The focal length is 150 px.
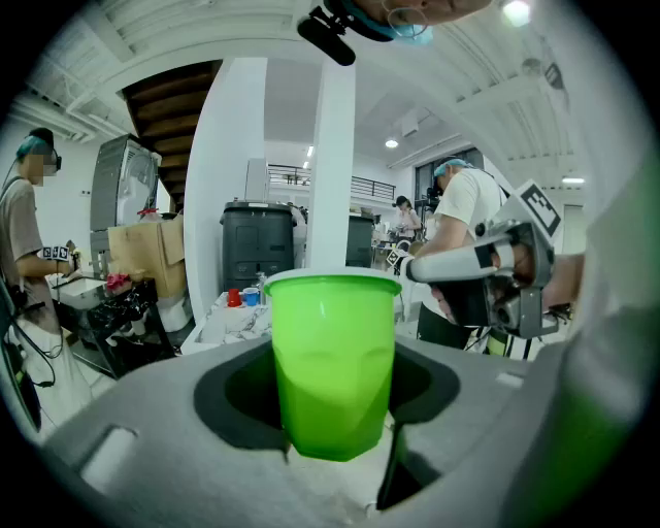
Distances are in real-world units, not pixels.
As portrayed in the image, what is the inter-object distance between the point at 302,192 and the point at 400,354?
4868 millimetres

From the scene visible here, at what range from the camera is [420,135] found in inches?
122.69

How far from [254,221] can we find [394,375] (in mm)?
1125

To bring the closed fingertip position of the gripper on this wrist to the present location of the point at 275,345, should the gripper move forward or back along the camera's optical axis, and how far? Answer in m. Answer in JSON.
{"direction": "back", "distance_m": 0.021}

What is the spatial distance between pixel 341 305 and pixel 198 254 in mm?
1198

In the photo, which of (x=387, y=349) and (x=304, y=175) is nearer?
(x=387, y=349)

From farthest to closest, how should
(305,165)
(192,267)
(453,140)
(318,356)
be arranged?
(305,165) > (453,140) > (192,267) > (318,356)

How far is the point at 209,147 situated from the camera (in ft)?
2.768

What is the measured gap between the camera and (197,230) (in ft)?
2.761

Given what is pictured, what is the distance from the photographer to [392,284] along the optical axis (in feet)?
0.309

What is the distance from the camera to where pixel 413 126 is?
9.310ft

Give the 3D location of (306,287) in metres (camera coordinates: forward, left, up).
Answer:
(0.081, 0.014, -0.013)

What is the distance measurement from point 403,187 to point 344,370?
18.130 ft

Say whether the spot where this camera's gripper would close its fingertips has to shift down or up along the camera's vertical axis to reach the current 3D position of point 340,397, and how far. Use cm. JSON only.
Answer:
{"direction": "down", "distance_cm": 2.1}

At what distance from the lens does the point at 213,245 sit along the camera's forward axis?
112.0 centimetres

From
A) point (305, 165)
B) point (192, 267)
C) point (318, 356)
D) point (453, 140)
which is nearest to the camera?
point (318, 356)

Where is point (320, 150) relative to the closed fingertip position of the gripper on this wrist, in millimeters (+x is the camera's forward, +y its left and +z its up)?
(643, 76, 681)

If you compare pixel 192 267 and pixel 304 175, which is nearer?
pixel 192 267

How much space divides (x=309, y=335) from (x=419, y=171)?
5518 millimetres

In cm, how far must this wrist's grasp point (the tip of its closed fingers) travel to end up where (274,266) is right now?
108.2

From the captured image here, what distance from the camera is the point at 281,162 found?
14.111 feet

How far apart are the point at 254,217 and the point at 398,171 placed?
5.329 meters

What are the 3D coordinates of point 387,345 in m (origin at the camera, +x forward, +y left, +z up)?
(0.084, -0.033, -0.050)

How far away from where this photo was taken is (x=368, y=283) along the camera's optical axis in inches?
3.29

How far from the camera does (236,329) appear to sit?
20.52 inches

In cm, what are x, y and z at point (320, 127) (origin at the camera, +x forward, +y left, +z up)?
(72.6, 7.1, 77.9)
